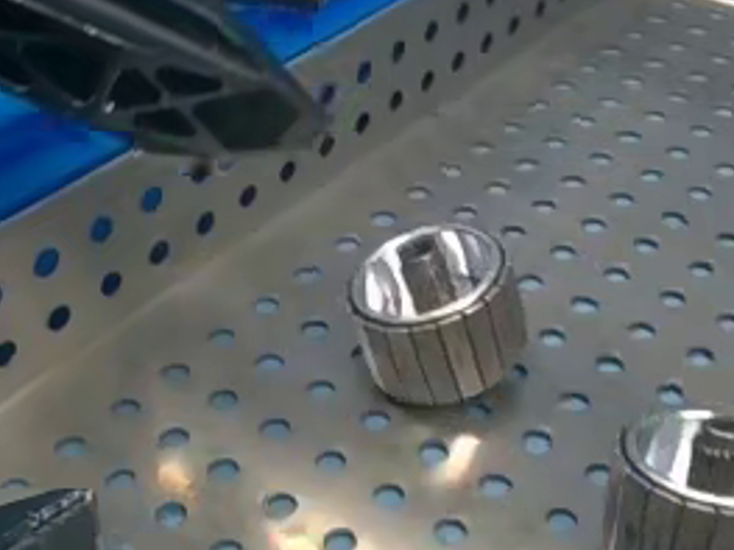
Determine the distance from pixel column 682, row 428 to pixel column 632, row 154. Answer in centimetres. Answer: Approx. 14 cm.
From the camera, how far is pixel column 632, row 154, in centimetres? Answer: Approx. 34 cm.
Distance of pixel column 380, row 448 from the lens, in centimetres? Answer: Approx. 24 cm.
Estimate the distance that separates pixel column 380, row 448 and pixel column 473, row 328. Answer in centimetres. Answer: Approx. 3 cm.
